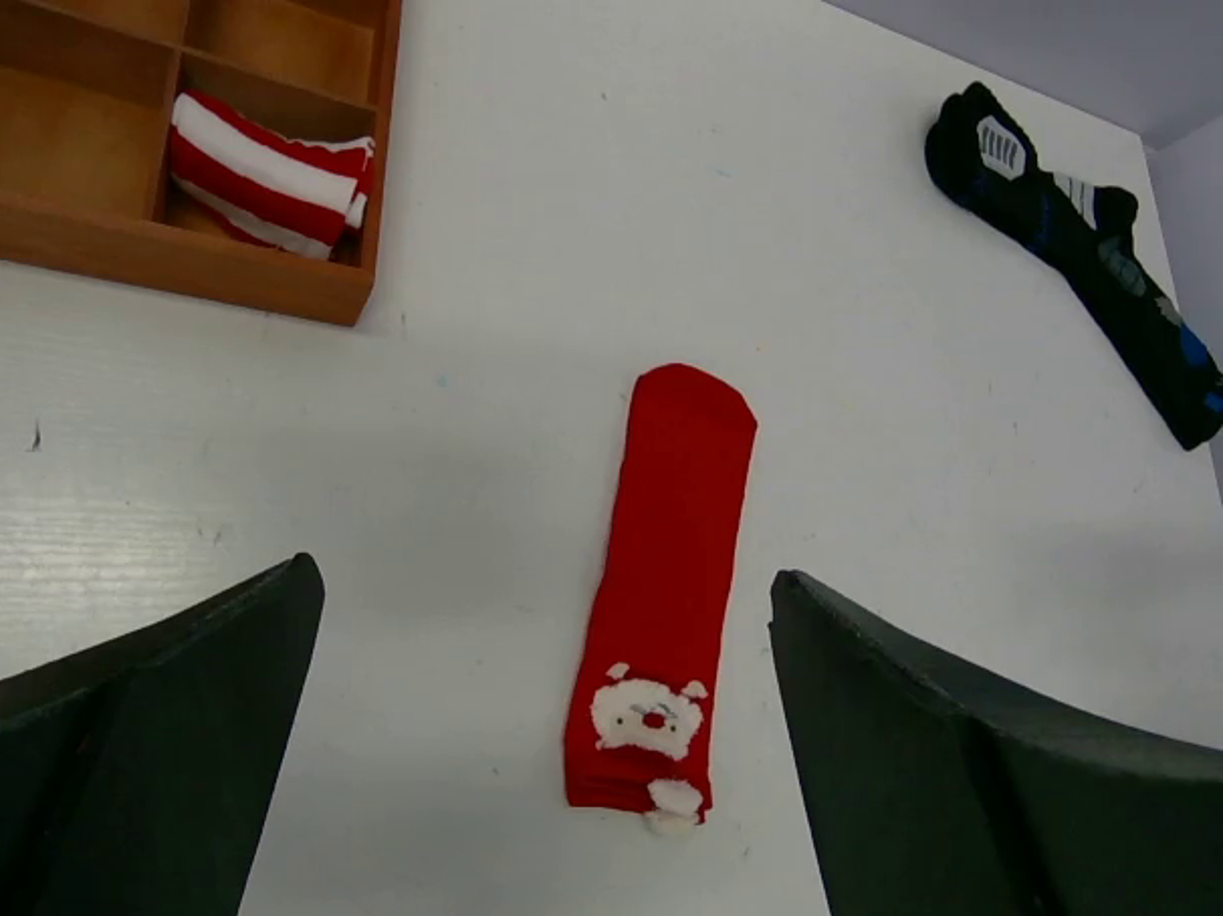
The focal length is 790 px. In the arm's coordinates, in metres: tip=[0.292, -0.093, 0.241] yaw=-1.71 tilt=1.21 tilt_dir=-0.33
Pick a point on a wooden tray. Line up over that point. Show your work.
Wooden tray: pixel (55, 91)
Going straight down, the gripper lands at: (332, 657)
Gap right in the image ≈ -0.144 m
Gap up in the image ≈ 0.234 m
Image right, in the arm's axes = (cos(yaw), sin(yaw)) = (cos(-1.71), sin(-1.71)) = (-0.139, -0.990)
Image up, in the arm's axes = (-sin(yaw), cos(yaw)) = (0.990, -0.139)
Move = gap right × image right + gap up × image up = -0.144 × (-0.139, -0.990) + 0.234 × (0.990, -0.139) = (0.252, 0.110) m
Target = tip + move = (0.292, -0.093) + (0.252, 0.110) = (0.544, 0.017) m
Length of the move = √(0.252² + 0.110²) = 0.275 m
Lined up before the move (within 0.02 m)? 0.275 ≥ 0.02, so no
